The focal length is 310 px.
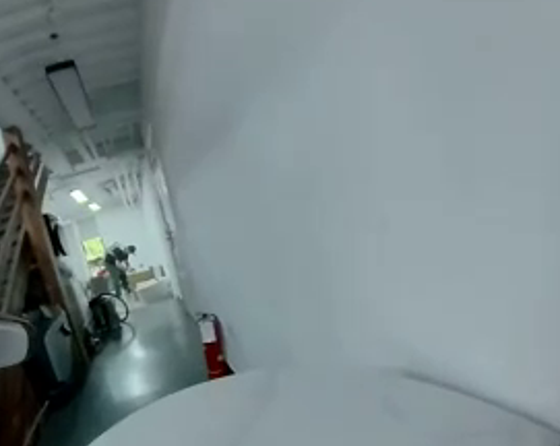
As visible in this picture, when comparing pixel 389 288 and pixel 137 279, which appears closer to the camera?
pixel 389 288

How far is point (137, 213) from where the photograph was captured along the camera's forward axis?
4418mm

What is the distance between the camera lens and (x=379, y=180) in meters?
0.545

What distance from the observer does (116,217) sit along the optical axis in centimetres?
427.1

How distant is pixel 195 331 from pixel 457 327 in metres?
2.846

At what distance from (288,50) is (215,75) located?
0.510 metres

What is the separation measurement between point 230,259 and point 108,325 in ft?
9.071

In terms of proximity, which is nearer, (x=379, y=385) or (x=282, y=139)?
(x=379, y=385)

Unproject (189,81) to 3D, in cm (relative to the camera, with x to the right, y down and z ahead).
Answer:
(-38.0, -67.1, 143.9)

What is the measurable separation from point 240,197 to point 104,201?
3.852 metres

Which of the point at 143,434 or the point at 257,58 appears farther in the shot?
the point at 257,58

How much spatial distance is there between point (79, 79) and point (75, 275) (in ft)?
6.747

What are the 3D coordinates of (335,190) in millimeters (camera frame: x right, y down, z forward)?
(109, -63, 658)

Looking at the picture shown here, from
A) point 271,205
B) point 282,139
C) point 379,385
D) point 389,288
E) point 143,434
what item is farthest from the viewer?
point 271,205

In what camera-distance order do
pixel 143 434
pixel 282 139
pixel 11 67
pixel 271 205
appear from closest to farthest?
1. pixel 143 434
2. pixel 282 139
3. pixel 271 205
4. pixel 11 67

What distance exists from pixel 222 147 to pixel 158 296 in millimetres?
3553

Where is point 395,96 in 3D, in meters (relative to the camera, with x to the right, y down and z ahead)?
(0.170, -0.186, 0.480)

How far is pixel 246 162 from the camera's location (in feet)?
3.457

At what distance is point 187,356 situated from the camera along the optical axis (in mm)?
2322

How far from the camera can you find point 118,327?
3.352m

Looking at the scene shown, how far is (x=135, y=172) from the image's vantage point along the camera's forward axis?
14.390 ft

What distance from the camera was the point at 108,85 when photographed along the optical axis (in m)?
2.777

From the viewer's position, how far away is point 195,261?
2.338m
